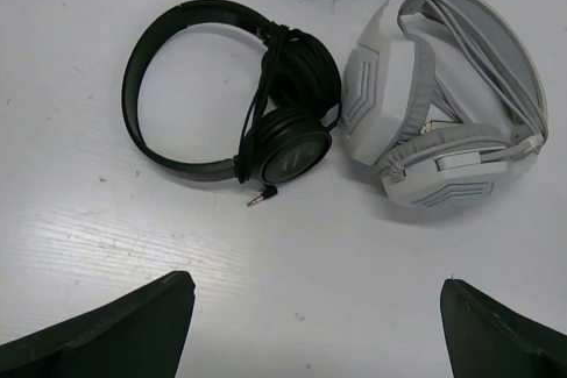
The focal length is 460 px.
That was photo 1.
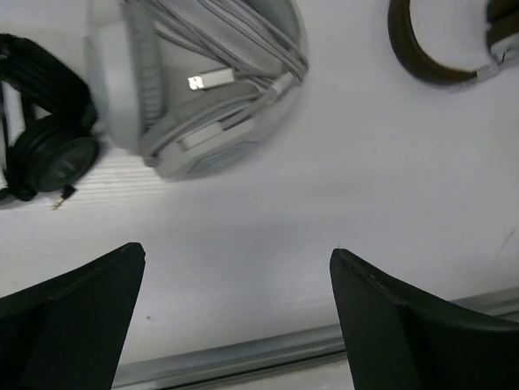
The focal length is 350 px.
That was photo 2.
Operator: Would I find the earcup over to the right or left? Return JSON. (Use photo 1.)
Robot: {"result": "right"}
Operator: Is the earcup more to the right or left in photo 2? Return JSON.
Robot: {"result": "left"}
